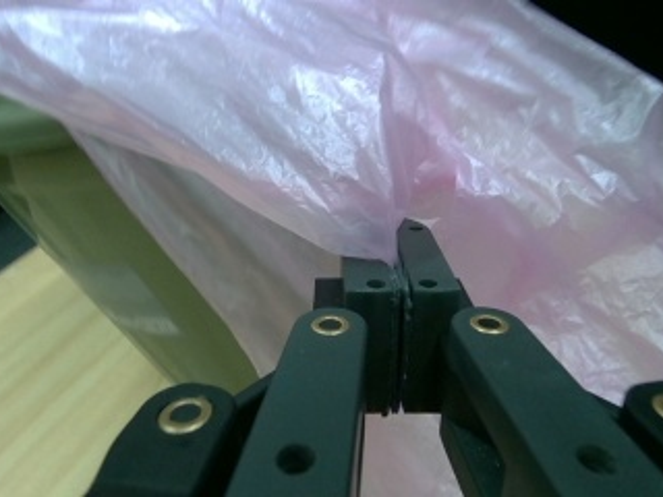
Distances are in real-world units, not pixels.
Between point [179, 108] and point [83, 435], the distance is 24.7 centimeters.
Looking through the camera, point [83, 435] is about 27.9 centimeters away.
Point [75, 371] and point [593, 307] are 32.6 centimeters apart.
